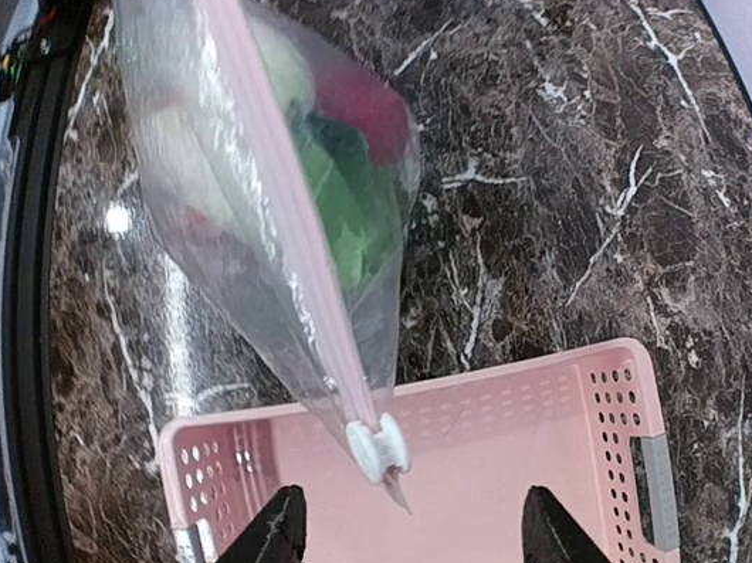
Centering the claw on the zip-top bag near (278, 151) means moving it 31 millimetres to the left and 65 millimetres up.
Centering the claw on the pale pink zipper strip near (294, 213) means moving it 28 millimetres to the left and 51 millimetres up.
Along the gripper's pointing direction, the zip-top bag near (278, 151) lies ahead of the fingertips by 46 millimetres.
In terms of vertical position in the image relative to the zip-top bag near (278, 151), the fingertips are further down.
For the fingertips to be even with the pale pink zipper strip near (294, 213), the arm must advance 42 millimetres.
